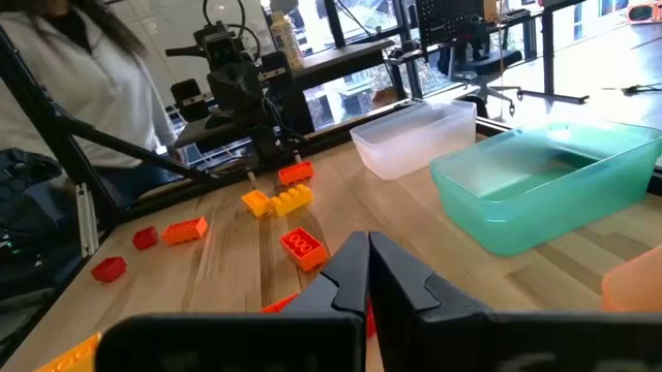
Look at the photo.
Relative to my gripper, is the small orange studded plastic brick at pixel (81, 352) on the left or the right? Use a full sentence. In this image, the small orange studded plastic brick at pixel (81, 352) sits on the gripper's left.
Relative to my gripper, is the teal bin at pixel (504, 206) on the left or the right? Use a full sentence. In this image, the teal bin at pixel (504, 206) sits on the gripper's right.
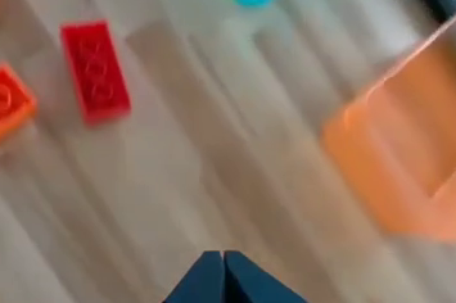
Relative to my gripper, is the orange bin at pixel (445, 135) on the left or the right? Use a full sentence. In this image, the orange bin at pixel (445, 135) sits on the gripper's right.
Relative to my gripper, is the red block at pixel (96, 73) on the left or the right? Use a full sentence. In this image, the red block at pixel (96, 73) sits on the gripper's left.
